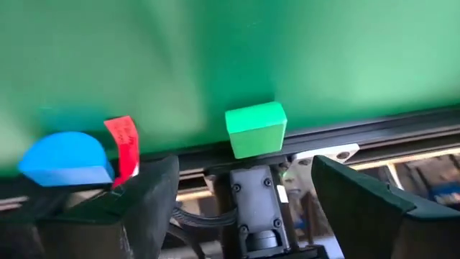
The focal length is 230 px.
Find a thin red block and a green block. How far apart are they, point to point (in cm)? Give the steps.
Thin red block: pixel (123, 142), depth ≈ 14.4 cm
Green block: pixel (256, 129), depth ≈ 13.8 cm
Offset across the image ≈ 8.2 cm
Depth offset = 14.4 - 13.8 = 0.6 cm
Total distance = sqrt(offset across the image^2 + depth offset^2) = sqrt(8.2^2 + 0.6^2) = 8.2 cm
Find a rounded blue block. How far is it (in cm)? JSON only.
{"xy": [66, 158], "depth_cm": 13.0}
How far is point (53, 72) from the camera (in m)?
0.100
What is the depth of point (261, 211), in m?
0.155
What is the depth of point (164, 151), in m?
0.179
